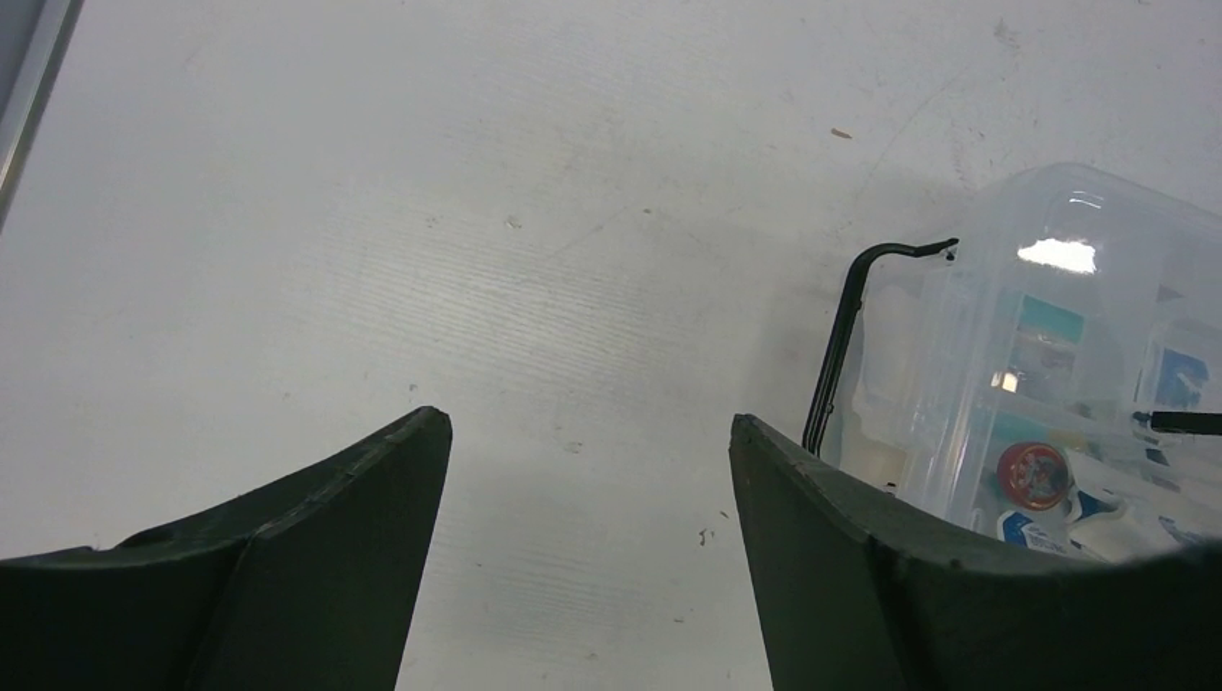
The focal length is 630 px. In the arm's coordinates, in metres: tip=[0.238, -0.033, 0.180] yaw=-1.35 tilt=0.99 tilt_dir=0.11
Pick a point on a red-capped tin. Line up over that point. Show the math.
Red-capped tin: pixel (1032, 468)
Spot straight below the gripper: (545, 419)
Error right in the picture ≈ 0.178 m
Error up in the picture ≈ -0.017 m
Picture right, in the arm's axes = (cos(yaw), sin(yaw)) = (cos(-1.35), sin(-1.35)) = (0.219, -0.976)
Picture up, in the arm's axes = (-sin(yaw), cos(yaw)) = (0.976, 0.219)
Move = error right × picture right + error up × picture up = 0.178 × (0.219, -0.976) + (-0.017) × (0.976, 0.219) = (0.022, -0.177) m
New position = tip + move = (0.238, -0.033) + (0.022, -0.177) = (0.260, -0.210) m
Length of the move = √(0.022² + (-0.177)²) = 0.178 m
Already lined up (within 0.02 m)? 0.178 ≥ 0.02, so no
